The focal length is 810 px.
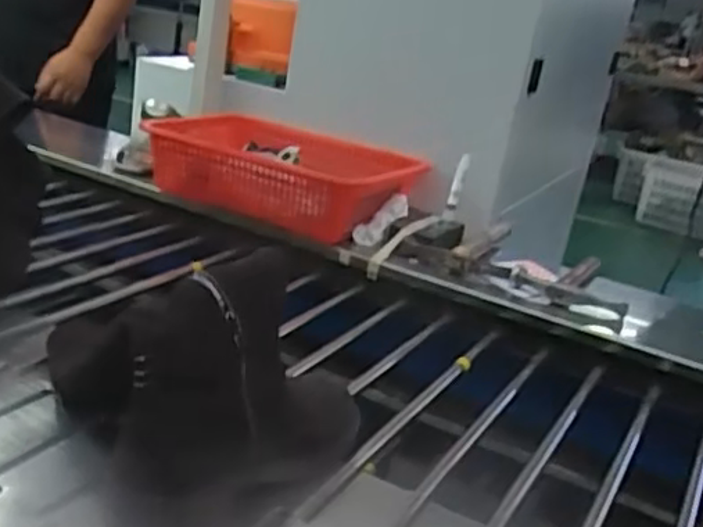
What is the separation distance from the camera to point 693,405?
1026 millimetres

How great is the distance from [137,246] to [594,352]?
65.0cm

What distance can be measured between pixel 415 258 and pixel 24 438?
2.133 ft

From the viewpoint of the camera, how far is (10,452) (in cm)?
64.4

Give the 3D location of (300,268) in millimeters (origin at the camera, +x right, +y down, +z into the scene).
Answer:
(-77, 7, 1165)

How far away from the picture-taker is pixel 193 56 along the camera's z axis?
174.5 centimetres

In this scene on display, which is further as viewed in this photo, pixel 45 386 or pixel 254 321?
pixel 45 386

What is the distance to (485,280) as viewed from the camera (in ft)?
3.718

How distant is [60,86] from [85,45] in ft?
0.434

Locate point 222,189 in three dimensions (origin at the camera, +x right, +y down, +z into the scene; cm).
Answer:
(-20.4, -11.6, 125.0)

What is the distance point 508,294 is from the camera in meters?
1.120

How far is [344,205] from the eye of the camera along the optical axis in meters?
1.196

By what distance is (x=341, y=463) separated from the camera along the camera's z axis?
699 mm

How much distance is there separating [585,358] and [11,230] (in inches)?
27.69

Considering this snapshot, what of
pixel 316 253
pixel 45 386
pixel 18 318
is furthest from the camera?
pixel 316 253

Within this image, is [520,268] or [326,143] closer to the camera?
[520,268]

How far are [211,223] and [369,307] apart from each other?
315 millimetres

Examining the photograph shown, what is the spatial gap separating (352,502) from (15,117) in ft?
1.972

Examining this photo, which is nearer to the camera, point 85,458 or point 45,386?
point 85,458

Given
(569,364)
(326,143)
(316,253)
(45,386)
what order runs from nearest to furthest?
(45,386) < (569,364) < (316,253) < (326,143)

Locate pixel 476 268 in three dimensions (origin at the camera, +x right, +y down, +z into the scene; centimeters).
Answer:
(16.8, 0.7, 114.3)

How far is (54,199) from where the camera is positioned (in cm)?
137.7

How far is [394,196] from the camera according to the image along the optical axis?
1.241m
